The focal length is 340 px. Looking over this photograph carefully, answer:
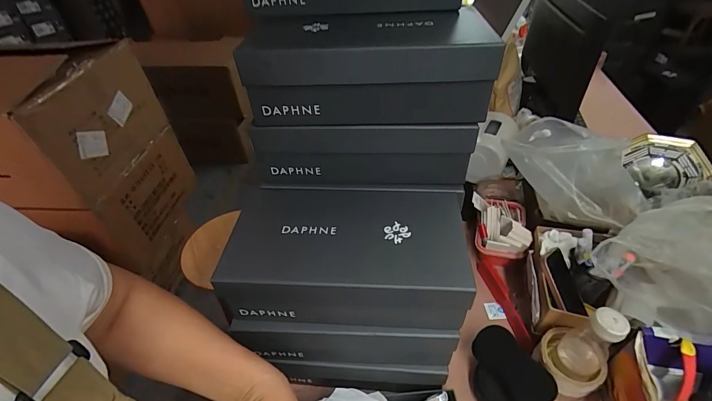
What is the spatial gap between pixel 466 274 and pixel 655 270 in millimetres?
362

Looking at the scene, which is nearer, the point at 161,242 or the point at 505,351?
the point at 505,351

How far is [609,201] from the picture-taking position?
62.6cm

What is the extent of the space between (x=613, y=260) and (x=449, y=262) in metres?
0.344

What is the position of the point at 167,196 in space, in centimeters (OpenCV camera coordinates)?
(-70.5, -1.6, 128.4)

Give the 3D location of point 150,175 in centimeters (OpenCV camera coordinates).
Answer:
(-72.0, -8.8, 120.3)

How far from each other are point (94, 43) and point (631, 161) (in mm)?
1405

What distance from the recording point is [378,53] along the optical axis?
0.390 m

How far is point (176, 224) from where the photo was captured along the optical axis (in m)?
1.426

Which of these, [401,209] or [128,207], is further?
[128,207]

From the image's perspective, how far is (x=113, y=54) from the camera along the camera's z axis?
1.018m

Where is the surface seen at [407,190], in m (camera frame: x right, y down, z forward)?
(0.075, -0.014, 0.501)

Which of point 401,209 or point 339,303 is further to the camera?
point 401,209

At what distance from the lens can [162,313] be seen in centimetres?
35.9

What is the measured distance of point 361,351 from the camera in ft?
1.553

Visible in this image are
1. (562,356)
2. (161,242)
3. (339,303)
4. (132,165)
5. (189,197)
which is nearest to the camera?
(339,303)

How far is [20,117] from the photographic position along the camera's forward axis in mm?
787

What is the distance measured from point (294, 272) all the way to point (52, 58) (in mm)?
909

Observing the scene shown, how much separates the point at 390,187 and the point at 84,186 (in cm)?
91.6

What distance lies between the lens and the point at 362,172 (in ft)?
1.620

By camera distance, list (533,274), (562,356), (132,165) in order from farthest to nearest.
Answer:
(132,165), (533,274), (562,356)

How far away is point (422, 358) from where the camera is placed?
18.90 inches

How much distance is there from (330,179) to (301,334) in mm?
218
